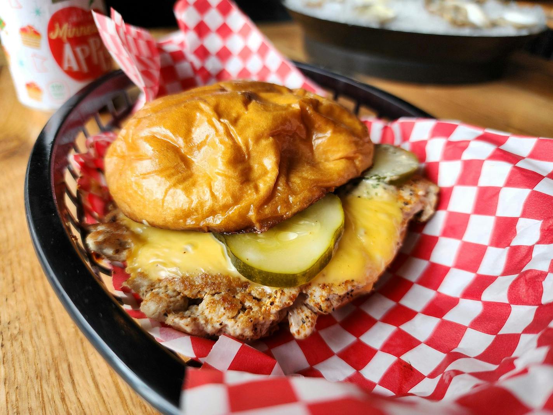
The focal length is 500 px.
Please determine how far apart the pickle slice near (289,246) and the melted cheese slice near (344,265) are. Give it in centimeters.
Best guess: 2.4cm.

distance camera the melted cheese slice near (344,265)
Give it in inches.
7.8in, roughly.

